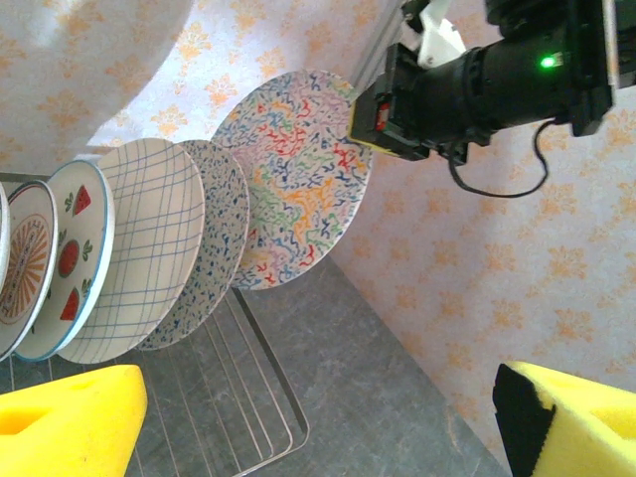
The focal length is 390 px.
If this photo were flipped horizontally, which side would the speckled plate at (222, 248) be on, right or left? Right.
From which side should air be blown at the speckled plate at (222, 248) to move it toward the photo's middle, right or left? Left.
